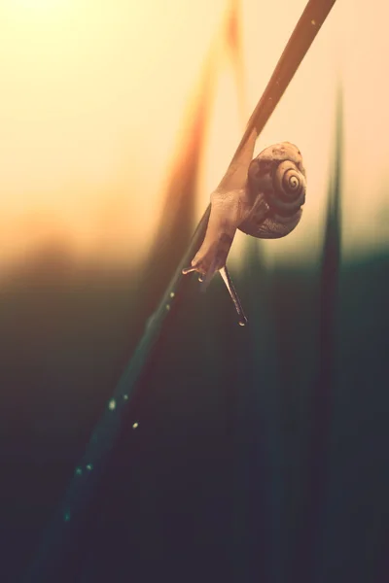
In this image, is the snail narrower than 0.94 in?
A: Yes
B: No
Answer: A: Yes
